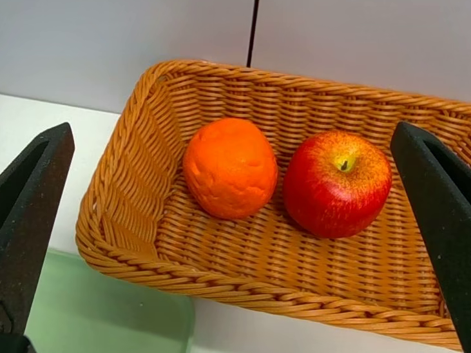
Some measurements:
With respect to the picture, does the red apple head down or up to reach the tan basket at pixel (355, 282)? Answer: Down.
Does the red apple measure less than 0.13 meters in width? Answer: Yes.
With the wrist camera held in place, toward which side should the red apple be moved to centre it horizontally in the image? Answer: Left.
